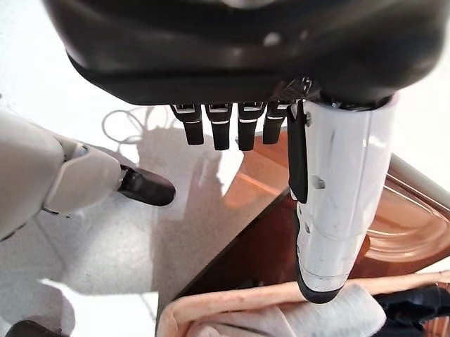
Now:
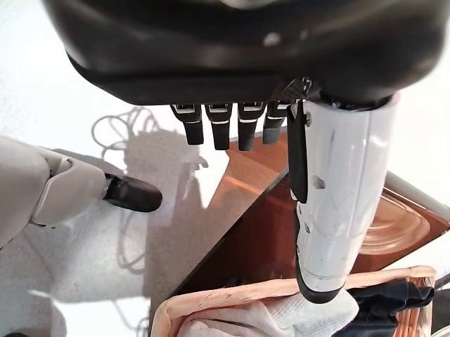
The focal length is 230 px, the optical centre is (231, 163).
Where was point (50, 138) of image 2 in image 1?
[68, 128]
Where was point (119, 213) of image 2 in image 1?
[133, 206]
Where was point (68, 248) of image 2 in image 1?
[81, 239]
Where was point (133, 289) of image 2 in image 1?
[144, 283]
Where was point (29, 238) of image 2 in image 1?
[43, 226]
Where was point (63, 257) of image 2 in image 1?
[76, 247]
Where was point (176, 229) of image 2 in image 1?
[188, 225]
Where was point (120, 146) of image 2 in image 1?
[134, 140]
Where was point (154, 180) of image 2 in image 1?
[167, 174]
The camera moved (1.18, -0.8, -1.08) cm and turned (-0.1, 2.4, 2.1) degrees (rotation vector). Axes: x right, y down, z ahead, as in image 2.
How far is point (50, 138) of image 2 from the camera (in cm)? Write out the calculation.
Match in image 1: (68, 128)
Lens distortion: small
Corrected for the turn = (68, 128) rotated by (0.1, -2.4, -2.1) degrees = (52, 133)
Shift in y = 133 − 138 = -5 px, too small to triangulate
Estimated depth ≈ 45.3 cm
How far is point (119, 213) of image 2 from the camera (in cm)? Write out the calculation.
Match in image 1: (133, 206)
Lens distortion: small
Corrected for the turn = (133, 206) rotated by (0.1, -2.4, -2.1) degrees = (123, 210)
Shift in x = 123 − 119 = 4 px, too small to triangulate
Estimated depth ≈ 45.5 cm
